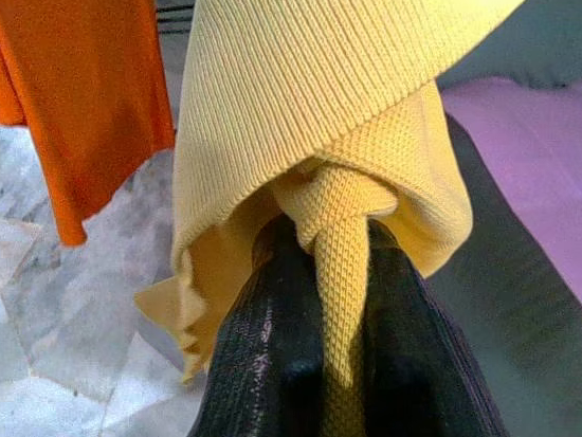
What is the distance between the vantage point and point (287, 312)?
0.059 meters

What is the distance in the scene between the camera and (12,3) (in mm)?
493

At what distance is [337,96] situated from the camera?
6.3 cm

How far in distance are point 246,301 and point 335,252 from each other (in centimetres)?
1.5

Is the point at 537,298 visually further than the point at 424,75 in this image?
Yes

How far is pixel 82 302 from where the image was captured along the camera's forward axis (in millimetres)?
862

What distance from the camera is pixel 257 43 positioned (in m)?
0.069

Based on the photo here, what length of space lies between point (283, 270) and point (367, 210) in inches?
0.66

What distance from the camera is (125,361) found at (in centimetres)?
79.4

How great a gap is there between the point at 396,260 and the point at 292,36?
0.038 meters

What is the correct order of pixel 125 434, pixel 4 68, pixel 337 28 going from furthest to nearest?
pixel 125 434, pixel 4 68, pixel 337 28

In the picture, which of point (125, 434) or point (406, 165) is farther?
point (125, 434)

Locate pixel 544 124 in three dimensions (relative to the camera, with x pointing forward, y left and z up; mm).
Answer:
(668, -396, 147)

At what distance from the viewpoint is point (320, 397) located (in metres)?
0.060

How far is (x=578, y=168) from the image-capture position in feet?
2.037

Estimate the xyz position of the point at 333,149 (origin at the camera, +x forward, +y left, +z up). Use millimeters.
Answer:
(65, -7, 10)

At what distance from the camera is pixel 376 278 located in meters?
0.064

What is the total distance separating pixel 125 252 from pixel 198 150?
93.8cm

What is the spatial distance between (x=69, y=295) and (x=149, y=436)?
0.336 metres

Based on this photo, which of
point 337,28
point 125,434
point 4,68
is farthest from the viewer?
point 125,434

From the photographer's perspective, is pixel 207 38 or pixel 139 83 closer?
pixel 207 38

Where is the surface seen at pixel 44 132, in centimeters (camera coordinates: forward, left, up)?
(59.5, 34.6, 12.1)
